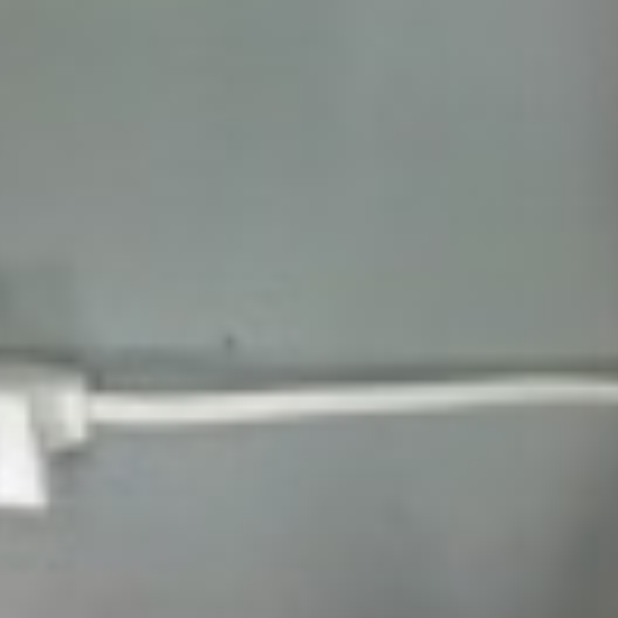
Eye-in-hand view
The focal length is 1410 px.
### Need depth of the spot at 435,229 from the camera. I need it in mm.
About 332 millimeters

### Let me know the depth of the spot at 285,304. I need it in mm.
About 342 millimeters

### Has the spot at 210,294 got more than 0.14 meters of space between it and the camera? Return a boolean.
True

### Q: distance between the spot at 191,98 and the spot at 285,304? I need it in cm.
About 6 centimeters

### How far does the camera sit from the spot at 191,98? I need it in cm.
About 32 centimeters

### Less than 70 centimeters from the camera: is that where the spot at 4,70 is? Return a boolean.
True

